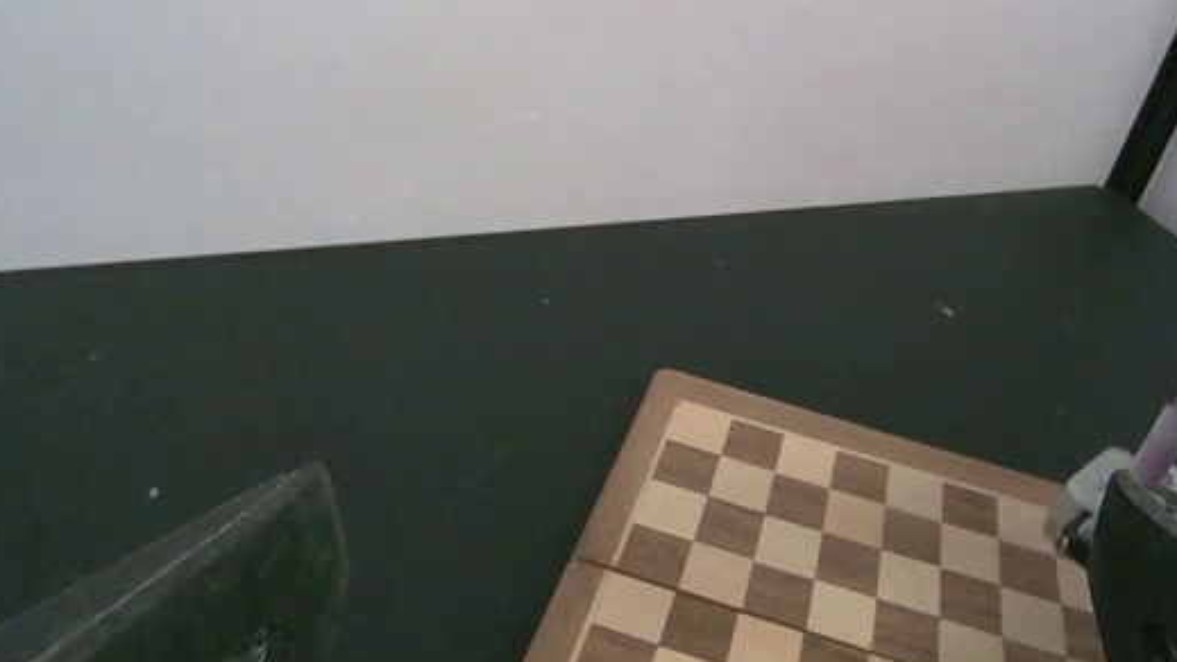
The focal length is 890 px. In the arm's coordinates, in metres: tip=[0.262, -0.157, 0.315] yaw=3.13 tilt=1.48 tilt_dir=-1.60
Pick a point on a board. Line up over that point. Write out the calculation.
Board: at (810, 583)
Going straight down, the gripper lands: below the picture
Error right in the picture ≈ 0.090 m
Error up in the picture ≈ 0.207 m
Picture right, in the arm's axes = (cos(yaw), sin(yaw)) = (cos(3.13), sin(3.13)) = (-1.000, 0.012)
Picture up, in the arm's axes = (-sin(yaw), cos(yaw)) = (-0.012, -1.000)
Move = error right · picture right + error up · picture up = 0.090 · (-1.000, 0.012) + 0.207 · (-0.012, -1.000) = (-0.092, -0.206) m
Target = tip + move = (0.262, -0.157) + (-0.092, -0.206) = (0.170, -0.363) m
Length of the move = √((-0.092)² + (-0.206)²) = 0.226 m
Lined up before the move (within 0.02 m)? 0.226 ≥ 0.02, so no
